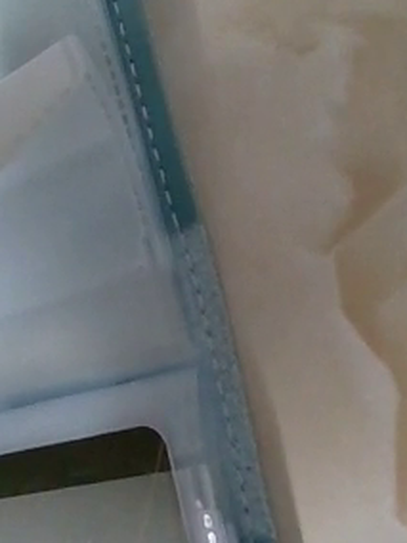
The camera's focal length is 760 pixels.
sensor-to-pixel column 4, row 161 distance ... 4 inches
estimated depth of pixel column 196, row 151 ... 4 inches
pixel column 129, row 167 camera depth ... 4 inches
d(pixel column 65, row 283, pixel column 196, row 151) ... 1 inch
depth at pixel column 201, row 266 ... 4 inches
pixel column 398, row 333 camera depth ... 4 inches
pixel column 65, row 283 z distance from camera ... 4 inches
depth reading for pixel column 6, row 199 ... 4 inches
